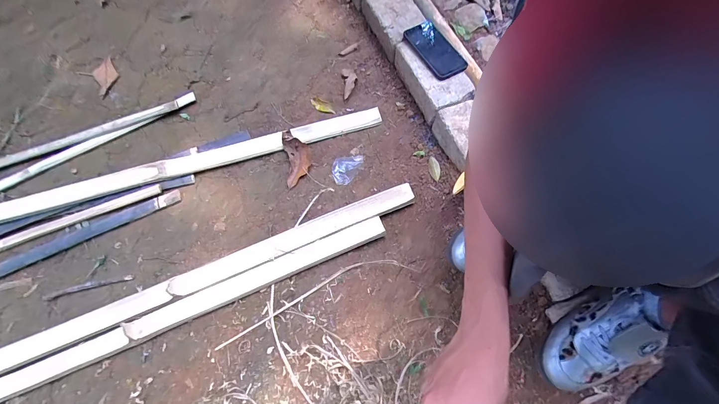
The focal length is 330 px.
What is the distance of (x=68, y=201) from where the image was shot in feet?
2.290

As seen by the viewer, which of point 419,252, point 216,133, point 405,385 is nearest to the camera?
point 405,385

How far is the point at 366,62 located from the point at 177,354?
76.7 cm

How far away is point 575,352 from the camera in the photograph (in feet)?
1.587

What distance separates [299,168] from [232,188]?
0.499ft

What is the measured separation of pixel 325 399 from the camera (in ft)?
1.789

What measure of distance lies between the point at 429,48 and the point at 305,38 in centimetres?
33.4

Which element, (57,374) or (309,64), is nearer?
(57,374)

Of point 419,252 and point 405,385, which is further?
point 419,252

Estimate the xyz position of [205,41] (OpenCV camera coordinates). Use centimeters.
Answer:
(-42.1, -44.2, 91.5)

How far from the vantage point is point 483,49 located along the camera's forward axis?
81.8 centimetres

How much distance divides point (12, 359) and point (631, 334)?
973 millimetres

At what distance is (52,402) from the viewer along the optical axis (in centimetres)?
56.9

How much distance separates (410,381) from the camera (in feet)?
1.805

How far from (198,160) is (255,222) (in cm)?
19.4

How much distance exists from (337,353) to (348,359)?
2.0 centimetres

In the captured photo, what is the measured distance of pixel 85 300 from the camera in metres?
0.632

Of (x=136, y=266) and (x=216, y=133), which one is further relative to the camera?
(x=216, y=133)

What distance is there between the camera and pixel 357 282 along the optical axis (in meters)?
0.631

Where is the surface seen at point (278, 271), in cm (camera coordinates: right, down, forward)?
(-15.2, 13.1, 62.9)

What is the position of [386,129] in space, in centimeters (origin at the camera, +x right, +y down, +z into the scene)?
(6.4, -17.1, 78.7)

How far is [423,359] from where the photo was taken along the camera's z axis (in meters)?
0.563

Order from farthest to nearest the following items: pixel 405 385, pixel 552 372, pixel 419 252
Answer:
pixel 419 252 > pixel 405 385 > pixel 552 372
